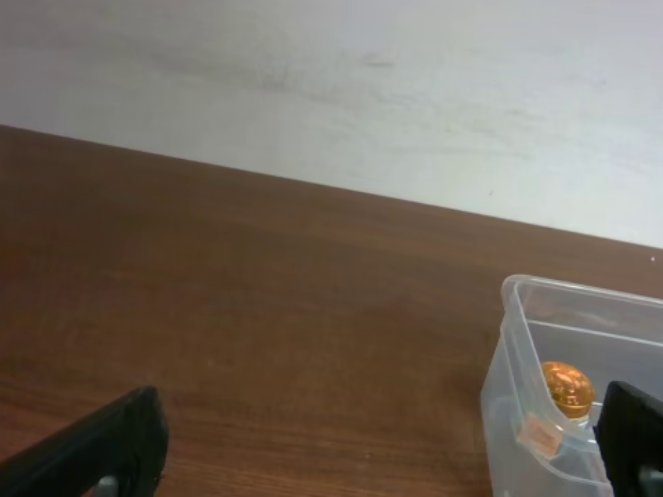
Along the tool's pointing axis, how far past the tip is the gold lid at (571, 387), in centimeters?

About 15 centimeters.

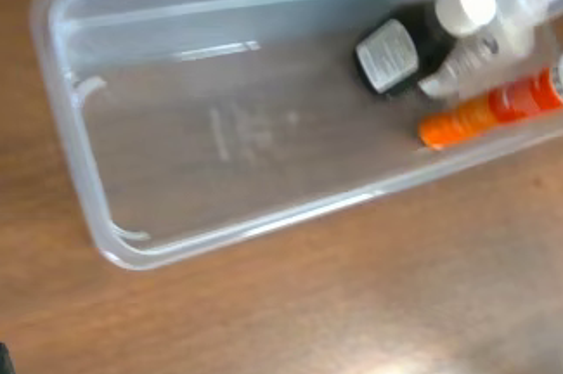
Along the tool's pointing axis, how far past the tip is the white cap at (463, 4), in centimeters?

About 28 centimeters.

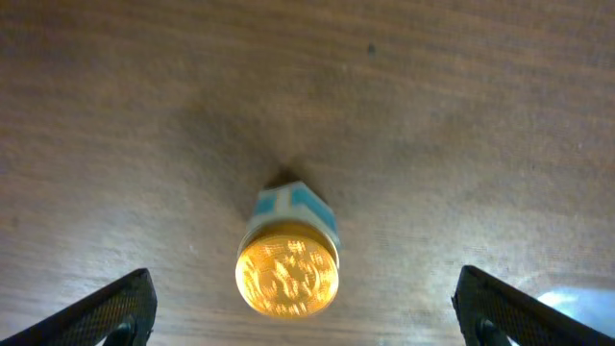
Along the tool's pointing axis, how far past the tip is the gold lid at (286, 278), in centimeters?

About 2 centimeters.

